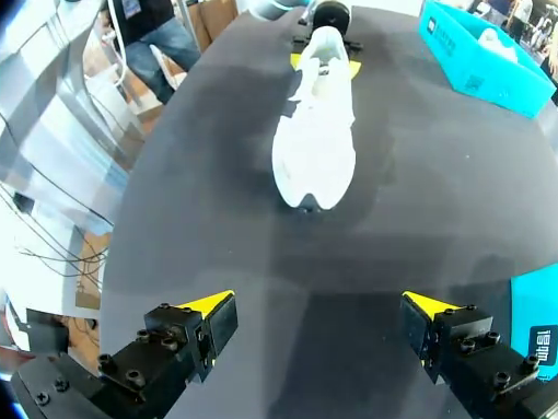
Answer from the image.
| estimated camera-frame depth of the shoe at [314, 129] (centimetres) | 24.4 |
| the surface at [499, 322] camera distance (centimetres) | 17.6 |
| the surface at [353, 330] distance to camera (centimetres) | 22.4 |
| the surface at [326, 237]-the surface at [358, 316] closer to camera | surface at [358, 316] |
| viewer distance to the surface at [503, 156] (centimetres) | 27.1 |
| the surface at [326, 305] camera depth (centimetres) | 24.1 |
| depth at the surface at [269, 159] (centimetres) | 33.1 |
